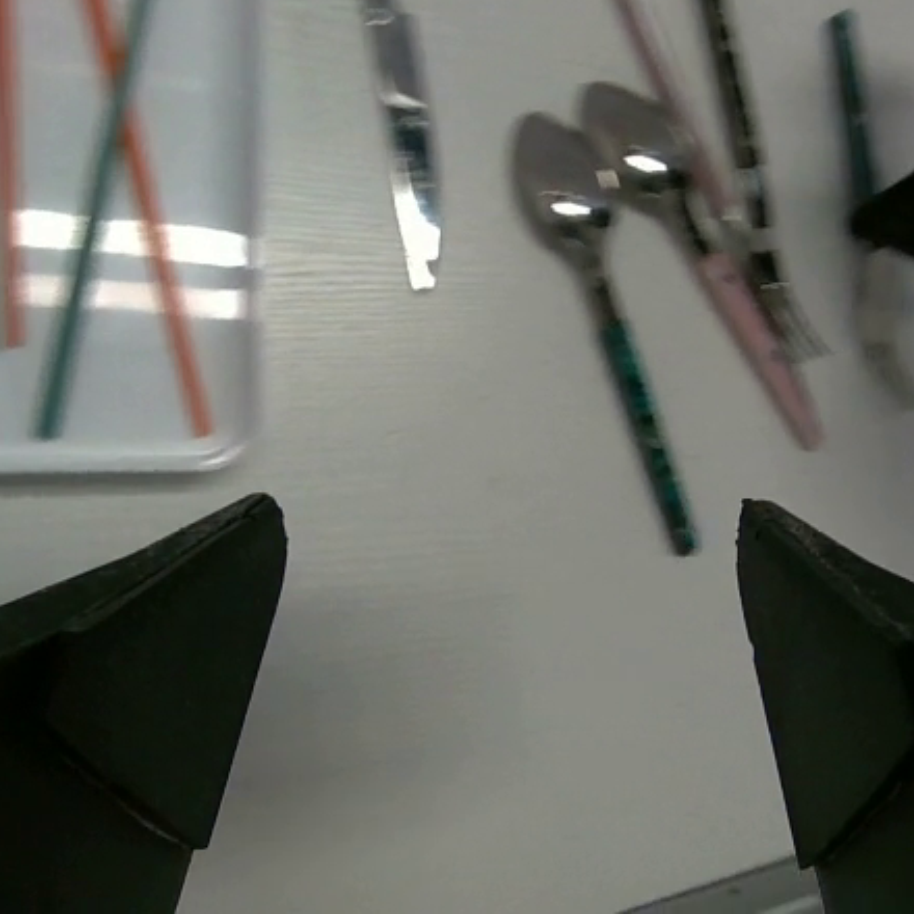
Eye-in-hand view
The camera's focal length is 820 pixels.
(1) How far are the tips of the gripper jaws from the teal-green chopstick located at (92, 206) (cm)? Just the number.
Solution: 22.0
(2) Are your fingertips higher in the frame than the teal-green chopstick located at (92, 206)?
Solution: no
